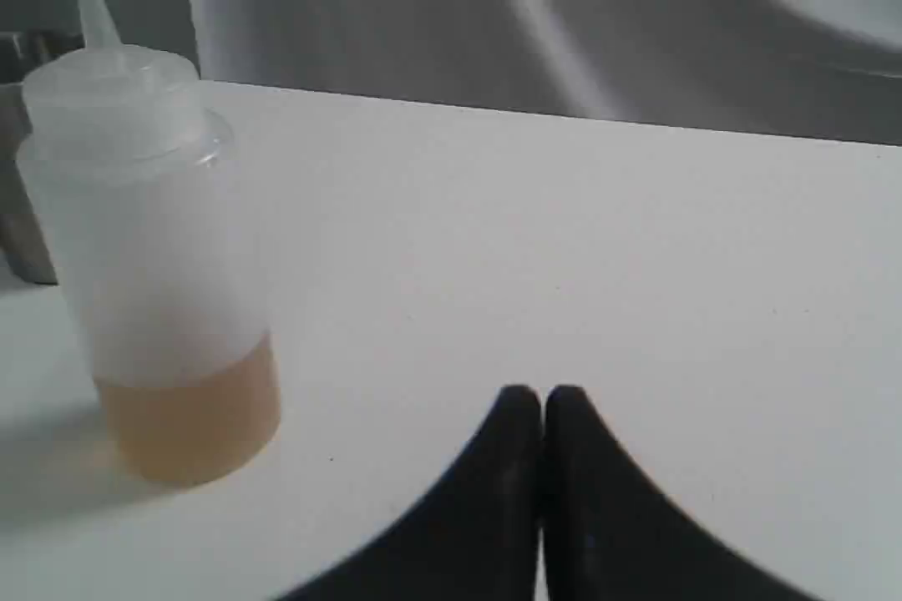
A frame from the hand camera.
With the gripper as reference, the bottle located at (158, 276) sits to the left.
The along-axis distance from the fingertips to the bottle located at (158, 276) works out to 0.151 m.
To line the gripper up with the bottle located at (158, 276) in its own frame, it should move 0.135 m left and 0.029 m down.
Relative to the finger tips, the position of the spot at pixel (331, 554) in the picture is lower.
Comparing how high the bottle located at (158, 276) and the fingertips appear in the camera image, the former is higher.
